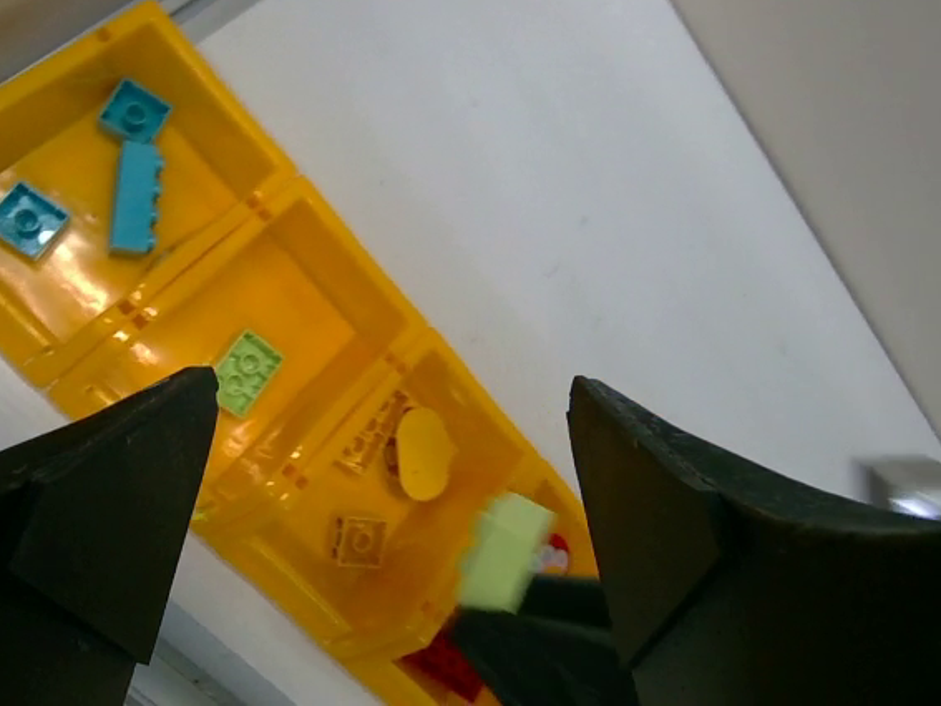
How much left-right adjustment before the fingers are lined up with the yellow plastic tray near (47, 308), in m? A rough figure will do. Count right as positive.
-0.21
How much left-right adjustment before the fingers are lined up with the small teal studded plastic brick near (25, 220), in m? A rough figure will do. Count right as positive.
-0.21
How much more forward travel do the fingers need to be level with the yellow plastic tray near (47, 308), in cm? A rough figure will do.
15
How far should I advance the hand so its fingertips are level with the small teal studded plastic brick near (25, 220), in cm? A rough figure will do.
19
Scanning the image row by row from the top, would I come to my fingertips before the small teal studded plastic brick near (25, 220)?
no
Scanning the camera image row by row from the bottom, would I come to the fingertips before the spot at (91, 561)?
no
